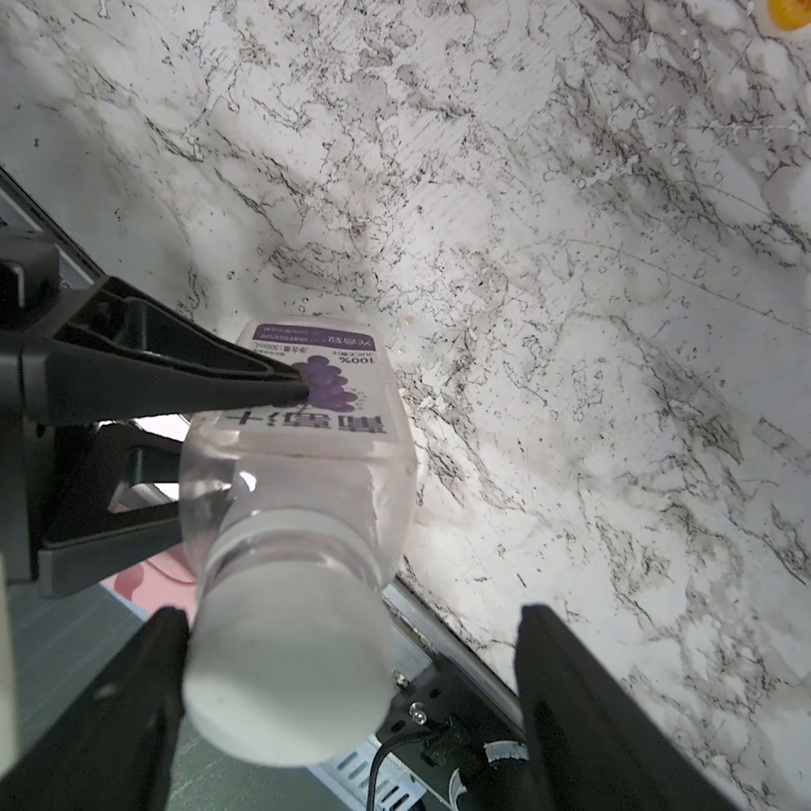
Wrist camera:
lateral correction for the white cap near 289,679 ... Left by 13 mm.
